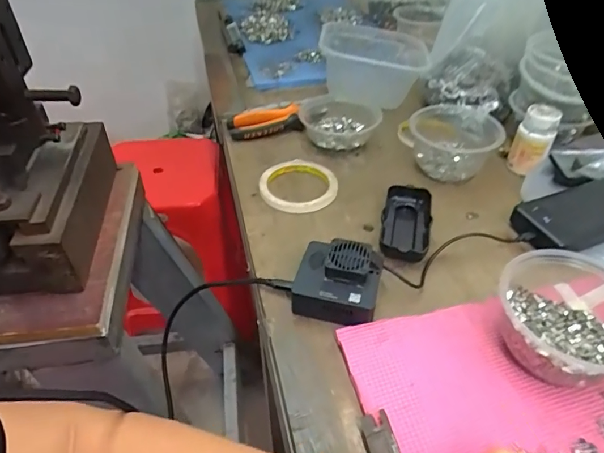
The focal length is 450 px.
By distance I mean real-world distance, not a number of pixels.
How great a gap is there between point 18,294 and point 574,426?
20.97 inches

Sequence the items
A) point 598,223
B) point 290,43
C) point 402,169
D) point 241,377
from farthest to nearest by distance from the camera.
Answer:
point 241,377 > point 290,43 > point 402,169 > point 598,223

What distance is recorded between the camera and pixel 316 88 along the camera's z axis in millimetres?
750

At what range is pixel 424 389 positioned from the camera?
14.33 inches

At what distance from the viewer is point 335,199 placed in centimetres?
54.7

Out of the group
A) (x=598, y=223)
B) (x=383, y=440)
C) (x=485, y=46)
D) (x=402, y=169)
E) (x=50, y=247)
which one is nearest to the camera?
(x=383, y=440)

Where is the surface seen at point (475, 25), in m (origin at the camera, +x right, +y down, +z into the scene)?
(0.248, -0.286, 0.642)

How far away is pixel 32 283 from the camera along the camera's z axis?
18.58 inches

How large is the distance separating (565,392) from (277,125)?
1.538 feet

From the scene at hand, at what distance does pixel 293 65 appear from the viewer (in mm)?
814

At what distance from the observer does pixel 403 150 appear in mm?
614

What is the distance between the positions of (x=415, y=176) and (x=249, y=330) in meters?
0.648

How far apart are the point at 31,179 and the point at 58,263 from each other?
0.352ft

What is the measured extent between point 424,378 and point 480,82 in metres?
0.480

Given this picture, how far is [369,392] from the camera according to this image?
35.8cm

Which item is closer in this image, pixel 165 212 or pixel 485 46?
pixel 485 46

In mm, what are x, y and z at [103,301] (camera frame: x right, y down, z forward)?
(-210, 80, 477)

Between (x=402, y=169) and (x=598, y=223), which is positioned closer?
(x=598, y=223)

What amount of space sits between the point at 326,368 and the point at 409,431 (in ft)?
0.280

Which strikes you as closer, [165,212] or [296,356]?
[296,356]

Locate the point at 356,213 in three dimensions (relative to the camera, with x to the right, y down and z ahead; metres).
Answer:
(0.065, -0.016, 0.532)

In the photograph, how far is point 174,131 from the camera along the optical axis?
1562 mm

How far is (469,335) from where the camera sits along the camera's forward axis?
398 mm
